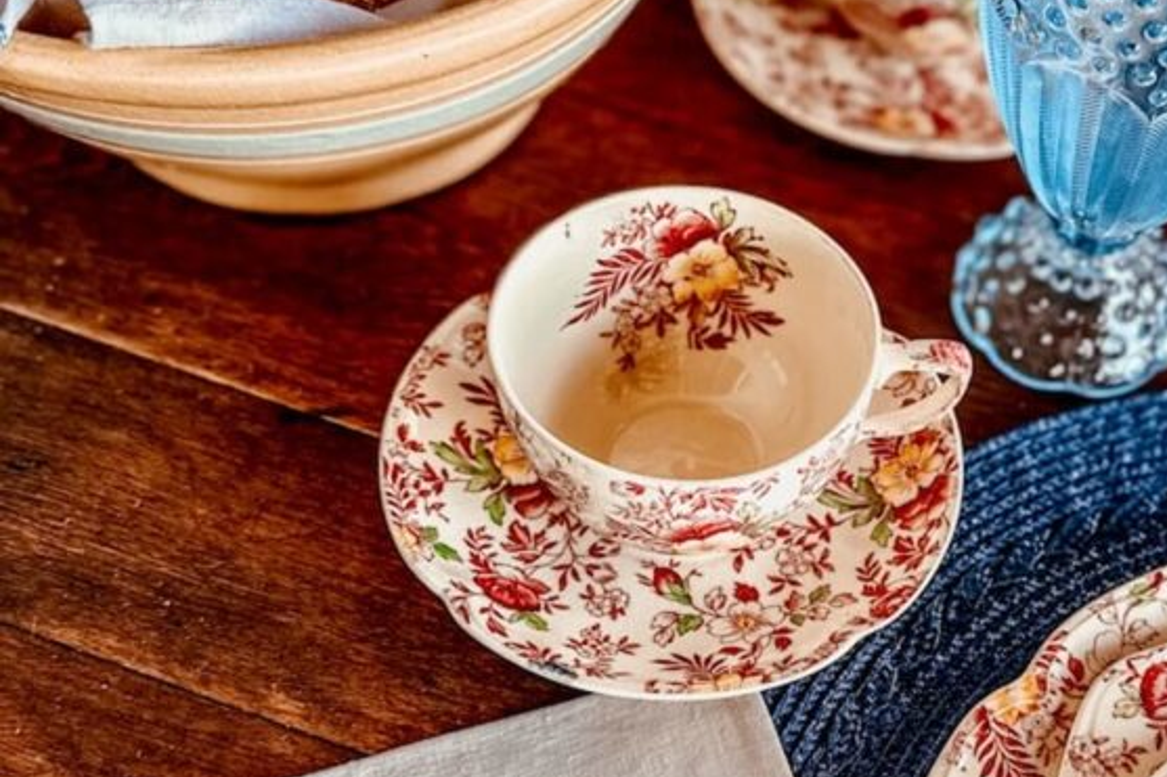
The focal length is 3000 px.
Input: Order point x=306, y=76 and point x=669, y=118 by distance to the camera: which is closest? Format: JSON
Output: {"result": "point x=306, y=76"}
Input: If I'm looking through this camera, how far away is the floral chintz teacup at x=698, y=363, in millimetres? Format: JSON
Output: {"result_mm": 745}
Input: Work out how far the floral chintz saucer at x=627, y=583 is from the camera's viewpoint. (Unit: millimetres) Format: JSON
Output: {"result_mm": 710}
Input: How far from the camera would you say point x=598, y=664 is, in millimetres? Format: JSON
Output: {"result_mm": 688}
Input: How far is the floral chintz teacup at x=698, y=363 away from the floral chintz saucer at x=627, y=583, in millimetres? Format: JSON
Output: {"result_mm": 65}
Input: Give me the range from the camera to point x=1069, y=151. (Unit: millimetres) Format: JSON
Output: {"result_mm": 748}
